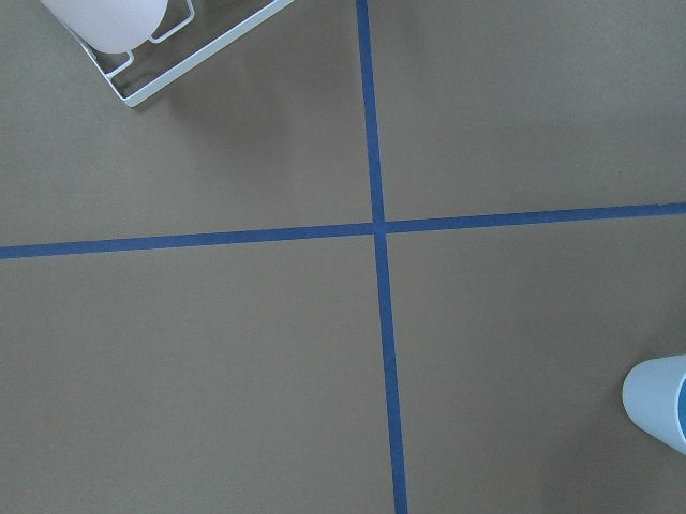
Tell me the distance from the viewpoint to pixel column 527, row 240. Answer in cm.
41.0 cm.
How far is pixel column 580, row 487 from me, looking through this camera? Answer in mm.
386 mm.
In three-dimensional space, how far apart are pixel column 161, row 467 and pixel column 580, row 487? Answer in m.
0.327 m.
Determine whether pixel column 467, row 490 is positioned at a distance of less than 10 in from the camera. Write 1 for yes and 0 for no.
0
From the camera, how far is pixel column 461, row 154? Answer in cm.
42.0 cm.
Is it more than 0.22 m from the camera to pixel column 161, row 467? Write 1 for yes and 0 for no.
1
